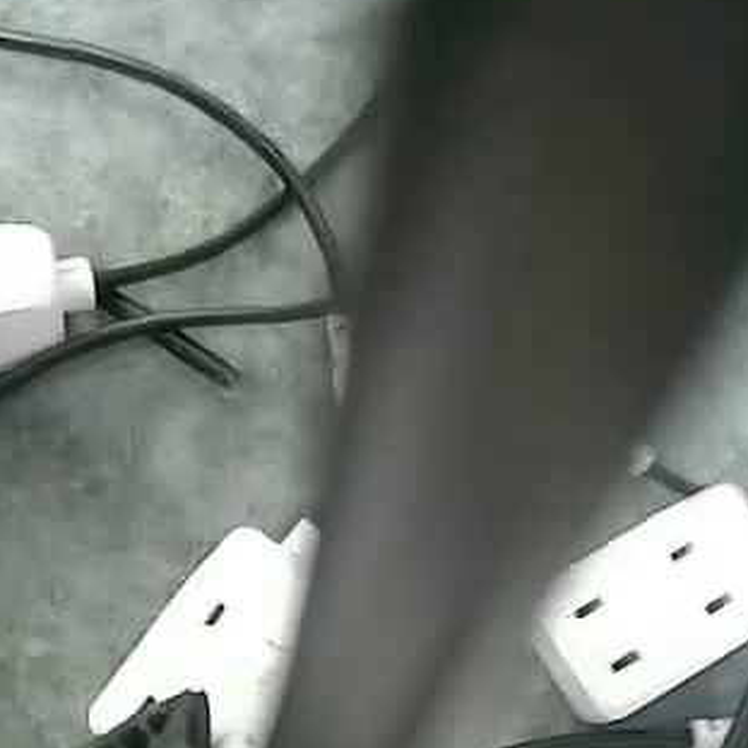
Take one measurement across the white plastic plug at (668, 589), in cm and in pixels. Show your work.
Physical size ≈ 3.2 cm
Opposite edges: (630, 529), (715, 663)
Apparent size = √((715 − 630)² + (663 − 529)²) = 159 px
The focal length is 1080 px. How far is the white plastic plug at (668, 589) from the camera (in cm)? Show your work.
Depth = focal length × physical size / apparent size = 1080 × 3.2 / 159 = 21.7 cm
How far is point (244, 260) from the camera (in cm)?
24.0
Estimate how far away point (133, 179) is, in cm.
24.4
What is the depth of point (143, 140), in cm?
24.5
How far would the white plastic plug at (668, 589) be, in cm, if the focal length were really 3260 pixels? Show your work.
Depth = focal length × physical size / apparent size = 3260 × 3.2 / 159 = 65.6 cm
